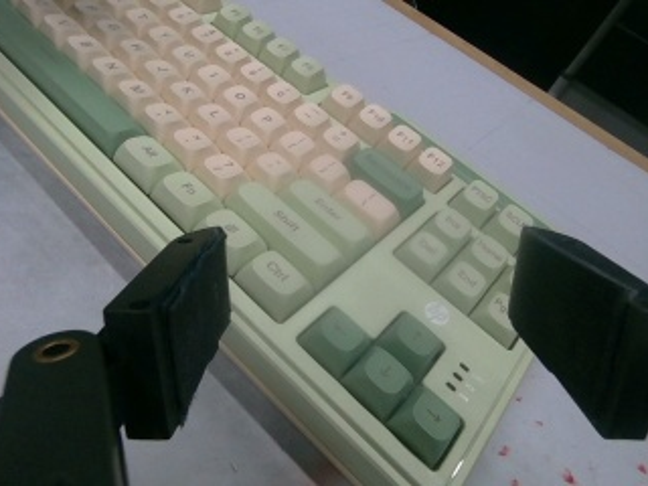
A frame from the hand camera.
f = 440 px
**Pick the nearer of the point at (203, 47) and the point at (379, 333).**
point at (379, 333)

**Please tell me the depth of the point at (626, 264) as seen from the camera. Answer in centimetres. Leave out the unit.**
27.2

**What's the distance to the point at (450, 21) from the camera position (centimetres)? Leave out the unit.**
170.5

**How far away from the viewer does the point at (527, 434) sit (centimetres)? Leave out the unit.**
17.1

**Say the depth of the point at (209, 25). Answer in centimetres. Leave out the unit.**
23.4

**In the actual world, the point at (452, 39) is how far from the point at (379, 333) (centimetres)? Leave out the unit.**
44.4

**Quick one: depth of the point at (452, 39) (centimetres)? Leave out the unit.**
49.0

